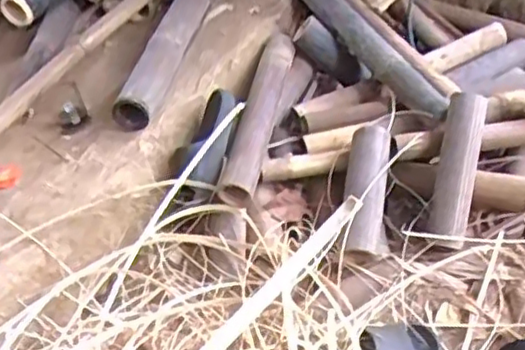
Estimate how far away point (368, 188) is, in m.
1.296
